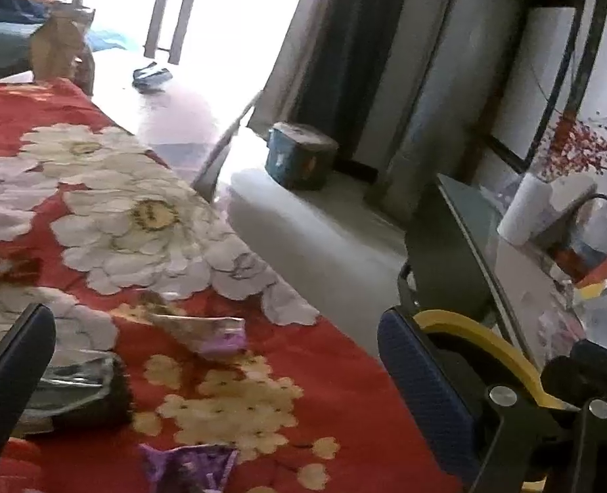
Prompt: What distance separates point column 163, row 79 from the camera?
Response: Somewhere near 43.6 inches.

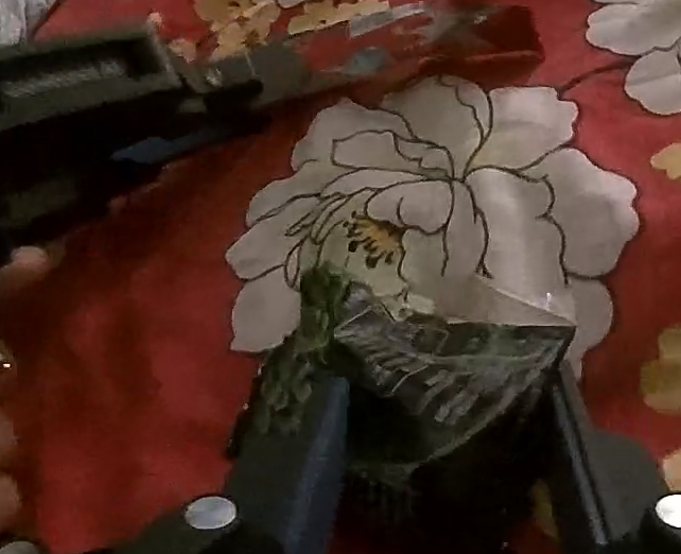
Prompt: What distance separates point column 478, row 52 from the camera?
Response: Somewhere near 7.1 inches.

